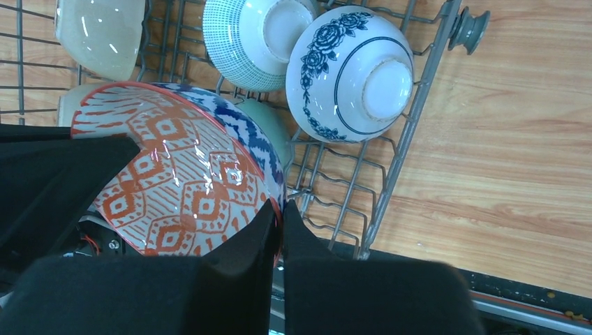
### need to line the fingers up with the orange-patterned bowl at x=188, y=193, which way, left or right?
Left.

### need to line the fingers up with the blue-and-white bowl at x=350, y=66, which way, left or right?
Right.

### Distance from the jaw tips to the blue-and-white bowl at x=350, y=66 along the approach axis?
4.4 in in the pointing direction.

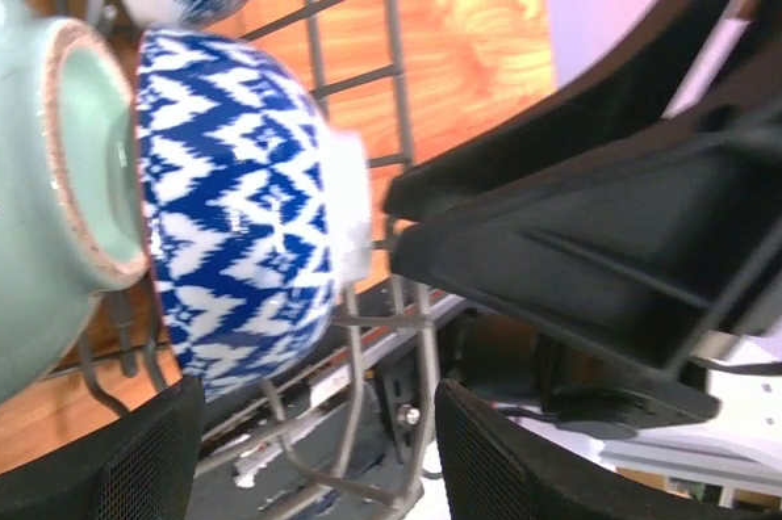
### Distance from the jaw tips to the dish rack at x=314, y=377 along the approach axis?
3.6 in in the pointing direction.

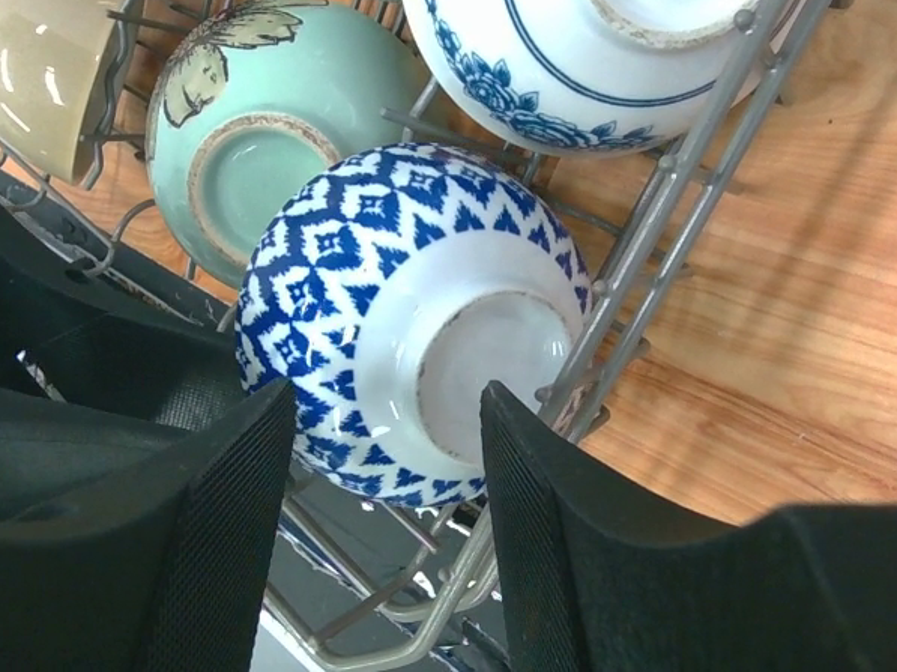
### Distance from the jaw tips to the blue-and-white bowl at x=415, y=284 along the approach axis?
1.0 in in the pointing direction.

